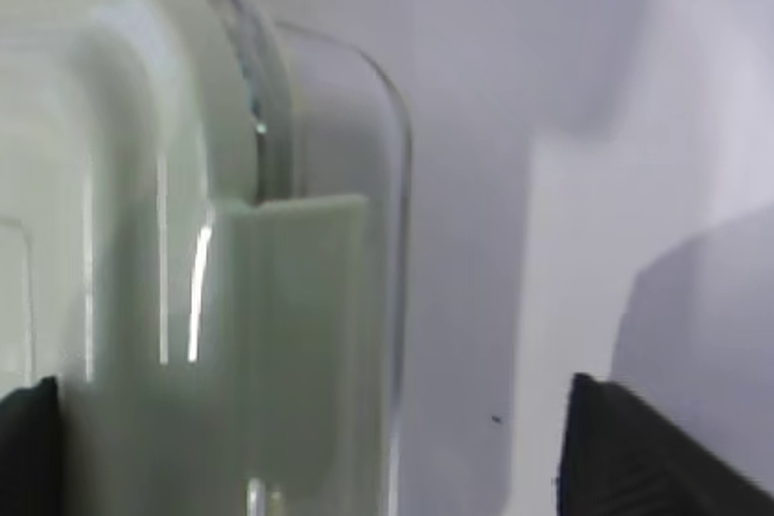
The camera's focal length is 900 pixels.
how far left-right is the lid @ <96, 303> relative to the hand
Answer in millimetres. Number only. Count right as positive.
-25
